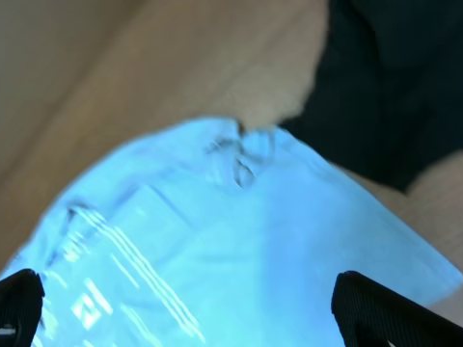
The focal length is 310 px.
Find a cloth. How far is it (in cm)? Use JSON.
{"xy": [193, 245], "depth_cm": 39.4}
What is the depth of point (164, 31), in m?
0.406
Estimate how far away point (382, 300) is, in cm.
7.3
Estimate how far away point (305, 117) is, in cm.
33.4
